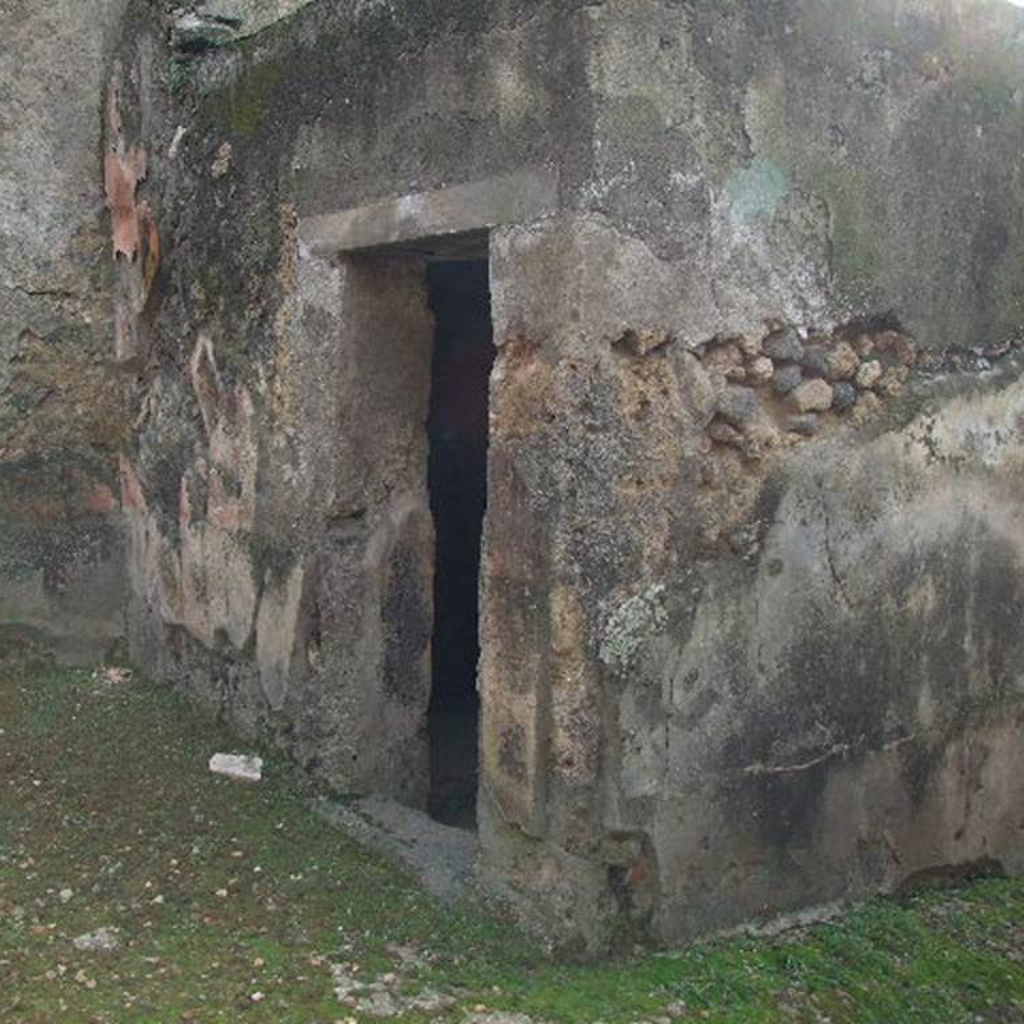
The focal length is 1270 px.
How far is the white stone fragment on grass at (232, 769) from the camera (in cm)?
352.1
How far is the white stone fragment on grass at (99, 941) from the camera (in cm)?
259.6
